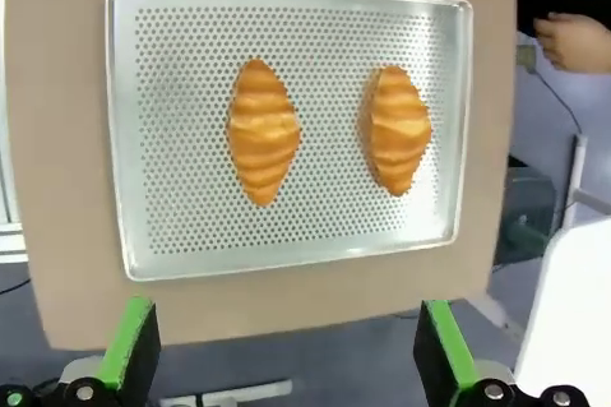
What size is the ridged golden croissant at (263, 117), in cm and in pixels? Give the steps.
Real size ≈ 14.5 cm
Edge pixels: (263, 61), (263, 206)
Size in the image = 206 − 61 = 145 px
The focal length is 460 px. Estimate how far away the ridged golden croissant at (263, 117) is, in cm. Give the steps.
Distance = focal length × real size ÷ size in the image = 460 × 14.5 ÷ 145 = 46.0 cm
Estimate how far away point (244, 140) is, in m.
0.436
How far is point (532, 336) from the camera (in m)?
0.696
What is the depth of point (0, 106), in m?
0.516
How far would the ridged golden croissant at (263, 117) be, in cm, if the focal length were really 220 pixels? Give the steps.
Distance = focal length × real size ÷ size in the image = 220 × 14.5 ÷ 145 = 22.0 cm
